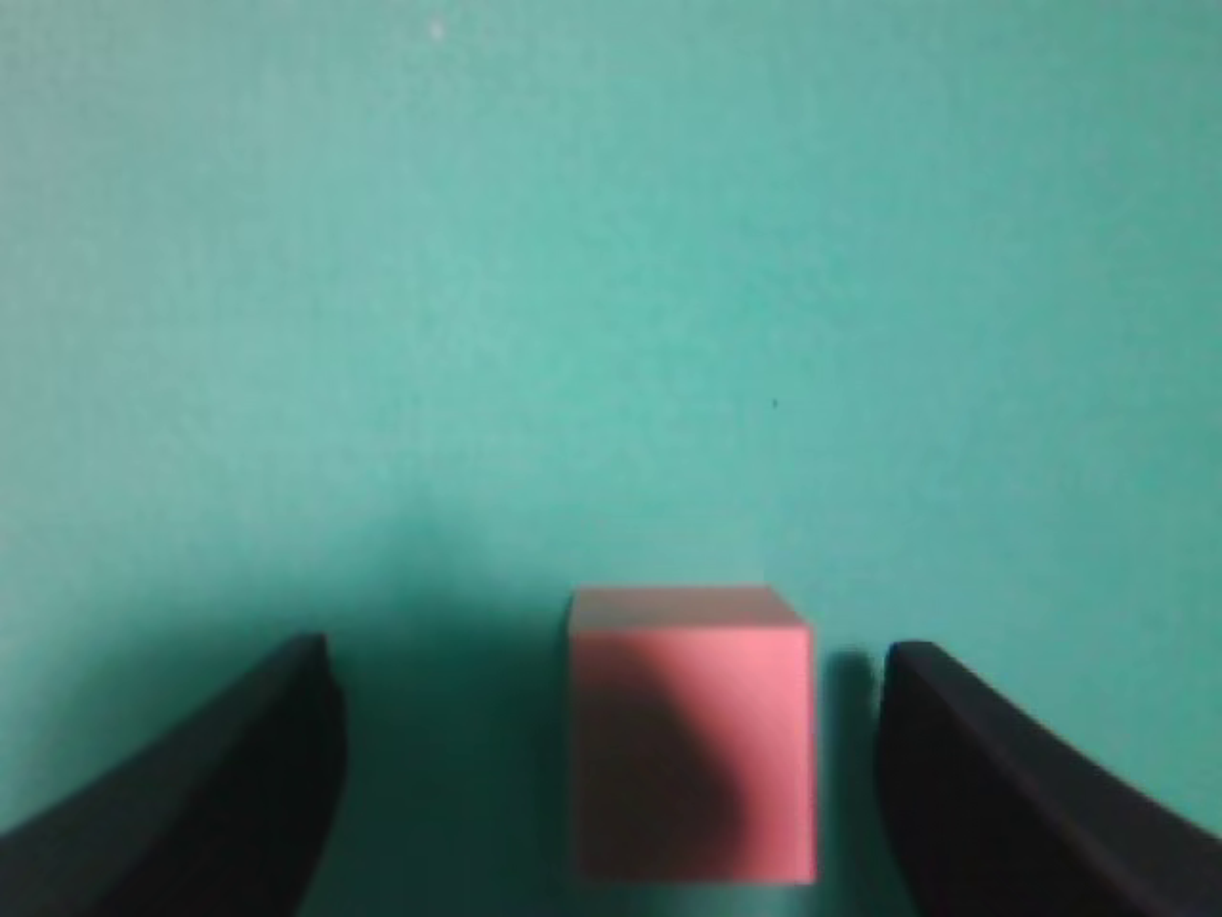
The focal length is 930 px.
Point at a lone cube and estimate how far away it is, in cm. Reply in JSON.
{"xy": [692, 738], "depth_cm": 11.3}
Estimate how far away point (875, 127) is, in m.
0.139
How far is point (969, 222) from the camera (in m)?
0.140
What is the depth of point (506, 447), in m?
0.140
